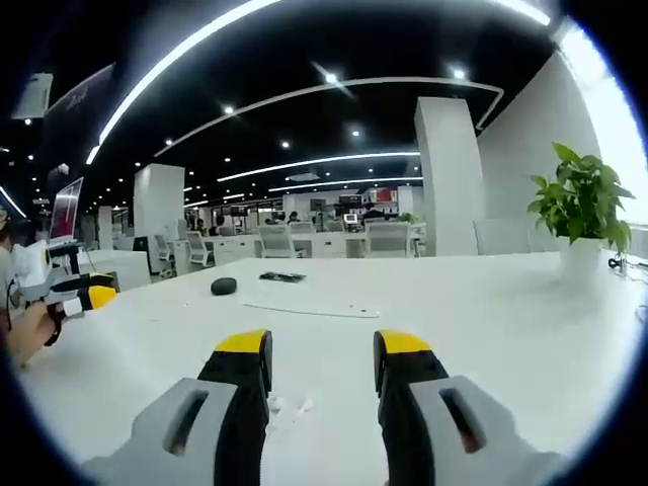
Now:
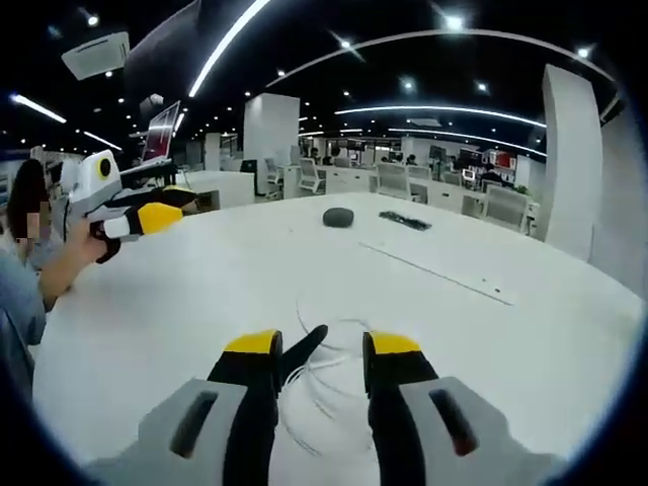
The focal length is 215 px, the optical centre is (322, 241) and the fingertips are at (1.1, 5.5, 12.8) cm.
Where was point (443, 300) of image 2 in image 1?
[314, 329]
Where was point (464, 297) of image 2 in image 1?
[333, 324]
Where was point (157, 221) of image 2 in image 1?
[101, 299]
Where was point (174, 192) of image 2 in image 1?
[97, 278]
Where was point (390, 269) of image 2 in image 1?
[270, 320]
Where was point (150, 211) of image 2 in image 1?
[96, 291]
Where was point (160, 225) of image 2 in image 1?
[103, 302]
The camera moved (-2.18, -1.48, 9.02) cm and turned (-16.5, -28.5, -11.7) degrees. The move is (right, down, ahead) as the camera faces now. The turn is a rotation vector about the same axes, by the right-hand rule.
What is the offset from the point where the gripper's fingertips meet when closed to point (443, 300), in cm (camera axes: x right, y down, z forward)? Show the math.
Same point in image 1: (314, 329)
Lens distortion: too large to triangulate
Depth by eye ~ 23.6 cm
Right of the camera ~ 15.6 cm
Down from the camera ~ 7.6 cm
From the fingertips = (right, down, depth) - fingertips = (15.6, 7.6, 23.6) - (1.1, 5.5, 12.8) = (14.5, 2.1, 10.8) cm
Between the fingers? no
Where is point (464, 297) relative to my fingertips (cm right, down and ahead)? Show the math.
Same point in image 1: (333, 324)
Lens distortion: too large to triangulate
Depth by eye ~ 23.8 cm
Right of the camera ~ 19.2 cm
Down from the camera ~ 7.6 cm
From the fingertips = (right, down, depth) - fingertips = (19.2, 7.6, 23.8) - (1.1, 5.5, 12.8) = (18.1, 2.1, 11.0) cm
Between the fingers? no
